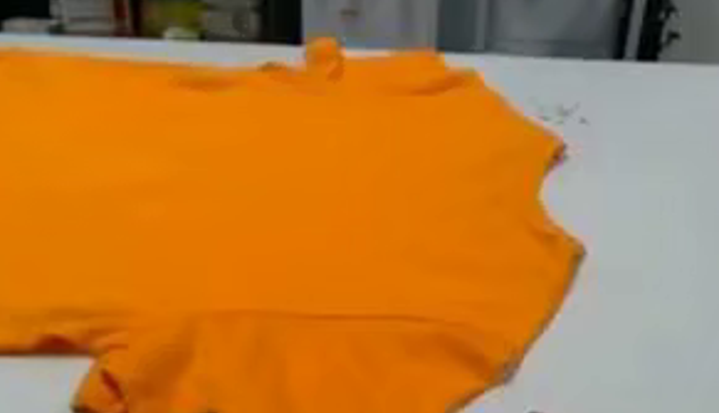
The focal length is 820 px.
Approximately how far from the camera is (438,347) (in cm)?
37.6

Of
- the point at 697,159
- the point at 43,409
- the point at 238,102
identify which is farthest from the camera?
the point at 238,102

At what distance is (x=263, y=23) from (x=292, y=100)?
142.2cm

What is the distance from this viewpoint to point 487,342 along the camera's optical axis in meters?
0.373

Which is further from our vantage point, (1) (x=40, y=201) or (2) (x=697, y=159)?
(2) (x=697, y=159)

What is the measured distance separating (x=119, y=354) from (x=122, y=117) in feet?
1.059

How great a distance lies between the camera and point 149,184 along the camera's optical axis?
53.3cm

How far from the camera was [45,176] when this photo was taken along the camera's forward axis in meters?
0.541

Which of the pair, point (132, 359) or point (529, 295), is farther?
point (529, 295)

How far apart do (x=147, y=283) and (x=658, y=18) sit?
181.0cm

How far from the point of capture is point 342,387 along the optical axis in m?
0.351

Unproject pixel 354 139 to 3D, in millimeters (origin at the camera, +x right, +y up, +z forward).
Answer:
(-4, 49, 608)

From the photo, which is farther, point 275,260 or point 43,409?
point 275,260

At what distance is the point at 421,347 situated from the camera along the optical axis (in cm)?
37.6

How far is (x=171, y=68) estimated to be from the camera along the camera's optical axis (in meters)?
0.744

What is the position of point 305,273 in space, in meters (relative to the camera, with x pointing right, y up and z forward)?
(-0.030, -0.036, 0.438)

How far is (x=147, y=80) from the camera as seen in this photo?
711 mm

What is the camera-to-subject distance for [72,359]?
1.215 ft

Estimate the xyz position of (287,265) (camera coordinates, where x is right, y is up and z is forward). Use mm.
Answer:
(-40, -33, 446)

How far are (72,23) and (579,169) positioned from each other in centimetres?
177.8

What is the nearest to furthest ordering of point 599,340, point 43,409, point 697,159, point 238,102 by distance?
point 43,409 < point 599,340 < point 697,159 < point 238,102

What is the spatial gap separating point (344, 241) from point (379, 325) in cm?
9.1

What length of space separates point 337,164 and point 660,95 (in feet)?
1.029
